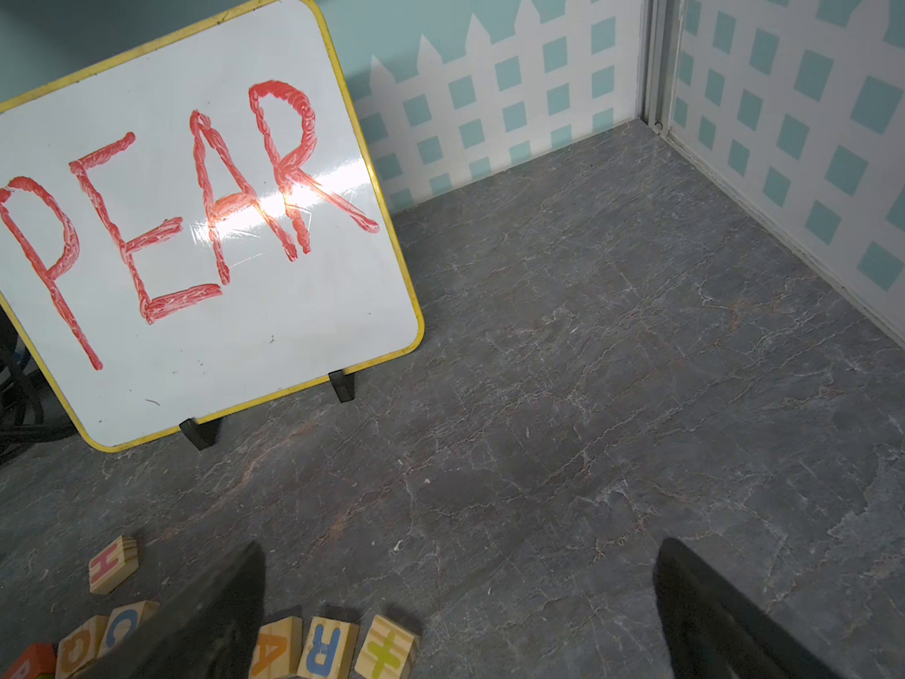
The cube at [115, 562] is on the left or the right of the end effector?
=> Left.
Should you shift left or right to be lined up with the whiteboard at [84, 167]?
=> Left.
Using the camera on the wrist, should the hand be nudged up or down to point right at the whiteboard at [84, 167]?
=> Up.
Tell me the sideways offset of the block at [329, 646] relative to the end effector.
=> Left by 9 cm.
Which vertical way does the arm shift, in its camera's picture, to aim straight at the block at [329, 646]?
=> Down.
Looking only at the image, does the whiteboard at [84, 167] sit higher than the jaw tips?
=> Yes.
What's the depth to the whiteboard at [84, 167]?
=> 33 cm.
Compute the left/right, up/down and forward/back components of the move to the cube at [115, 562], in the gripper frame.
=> Left by 29 cm, down by 21 cm and forward by 16 cm.
